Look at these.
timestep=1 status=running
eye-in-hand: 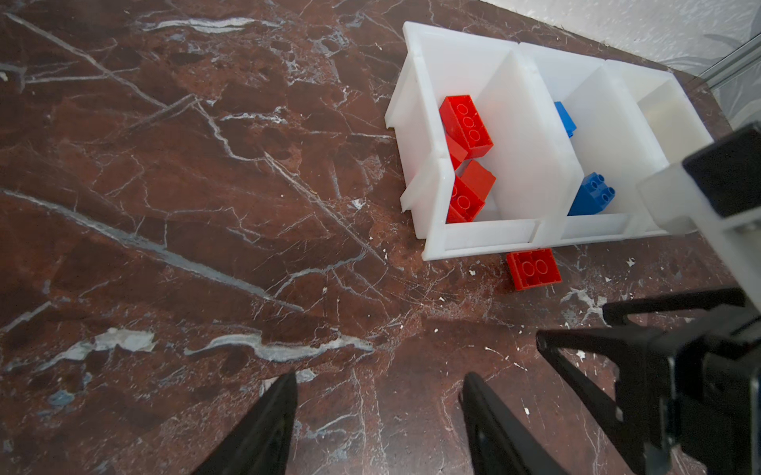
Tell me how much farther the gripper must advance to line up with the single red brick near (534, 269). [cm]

14.3 cm.

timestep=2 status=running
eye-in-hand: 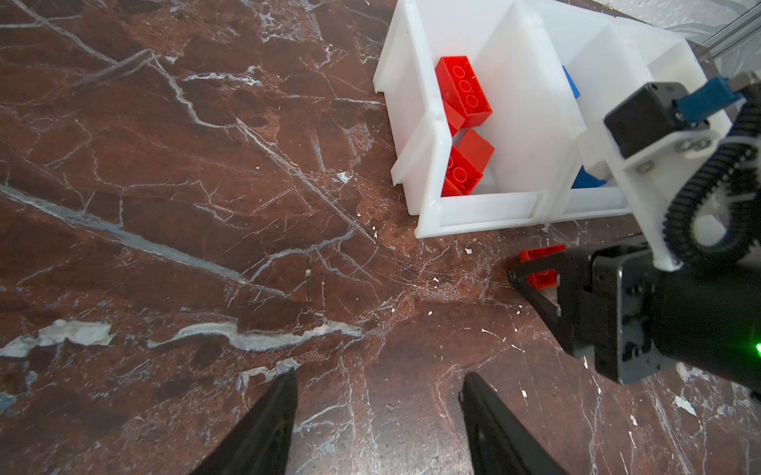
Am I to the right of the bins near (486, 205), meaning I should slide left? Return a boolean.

False

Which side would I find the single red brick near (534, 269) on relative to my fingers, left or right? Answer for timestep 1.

Right.

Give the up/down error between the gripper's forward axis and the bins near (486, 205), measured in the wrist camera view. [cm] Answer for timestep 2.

Up 1.7 cm.

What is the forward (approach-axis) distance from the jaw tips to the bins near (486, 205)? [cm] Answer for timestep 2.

12.7 cm.

